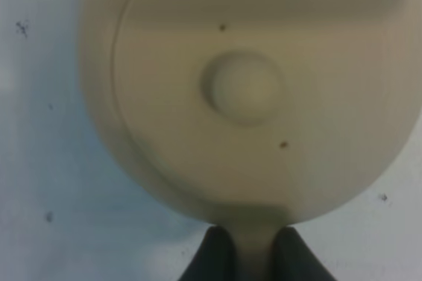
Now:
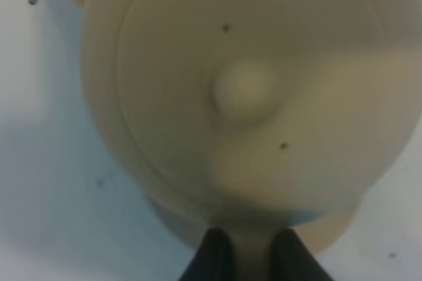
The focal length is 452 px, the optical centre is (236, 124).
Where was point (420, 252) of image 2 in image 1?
[412, 211]
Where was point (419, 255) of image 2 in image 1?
[410, 214]
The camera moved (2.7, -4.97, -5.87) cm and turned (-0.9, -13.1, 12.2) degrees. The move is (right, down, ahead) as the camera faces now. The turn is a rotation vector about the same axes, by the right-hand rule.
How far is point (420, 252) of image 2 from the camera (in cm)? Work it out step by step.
In image 1: (412, 211)
Lens distortion: small
Corrected for the turn = (412, 211) rotated by (0.9, 13.1, -12.2) degrees = (560, 159)
Parallax in x = 560 - 420 = 140 px
Pixels from centre = 560 - 236 = 324 px
Depth = (focal length * move right - pixels from centre * move ahead) / parallax = (452 * 2.7 - 324 * (-5.87)) / 140 = (1220.4 - (-1901.88)) / 140 = 3122.28 / 140 = 22.3 cm
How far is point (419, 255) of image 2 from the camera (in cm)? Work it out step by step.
In image 1: (410, 214)
Lens distortion: small
Corrected for the turn = (410, 214) rotated by (0.9, 13.1, -12.2) degrees = (559, 162)
Parallax in x = 559 - 419 = 140 px
Pixels from centre = 559 - 236 = 323 px
Depth = (focal length * move right - pixels from centre * move ahead) / parallax = (452 * 2.7 - 323 * (-5.87)) / 140 = (1220.4 - (-1896.01)) / 140 = 3116.41 / 140 = 22.3 cm
